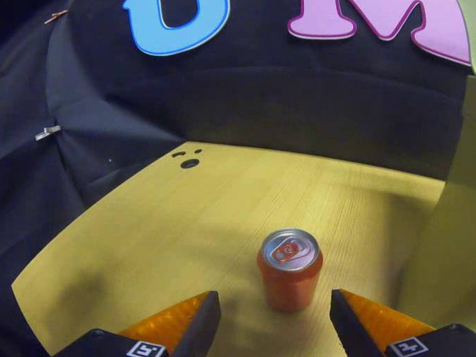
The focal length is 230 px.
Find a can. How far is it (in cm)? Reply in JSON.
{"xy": [291, 258], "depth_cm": 18.4}
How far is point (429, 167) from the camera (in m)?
0.427
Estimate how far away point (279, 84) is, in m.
0.398
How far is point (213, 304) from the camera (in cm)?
13.0
